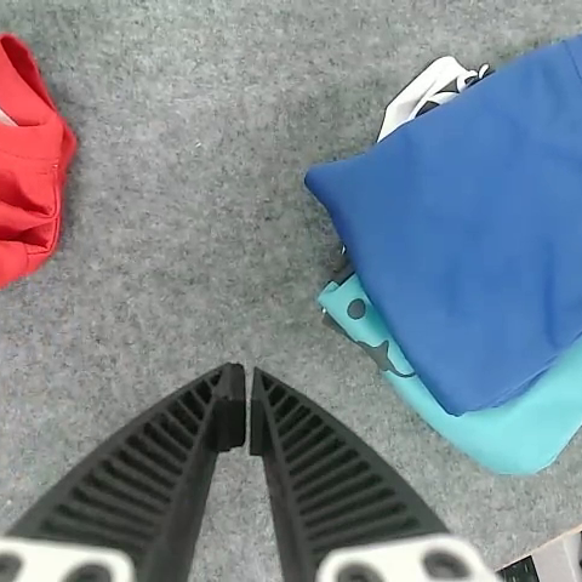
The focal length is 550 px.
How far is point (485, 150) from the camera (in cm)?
27.3
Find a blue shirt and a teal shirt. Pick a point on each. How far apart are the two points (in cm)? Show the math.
Blue shirt: pixel (489, 218), depth ~ 26.8 cm
Teal shirt: pixel (513, 429), depth ~ 26.4 cm
Difference in the image plane ~ 10.3 cm
Depth difference = 26.8 - 26.4 = 0.4 cm
Total distance = sqrt(difference in the image plane**2 + depth difference**2) = sqrt(10.3**2 + 0.4**2) = 10.3 cm
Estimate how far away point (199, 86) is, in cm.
29.8
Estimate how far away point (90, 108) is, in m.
0.285
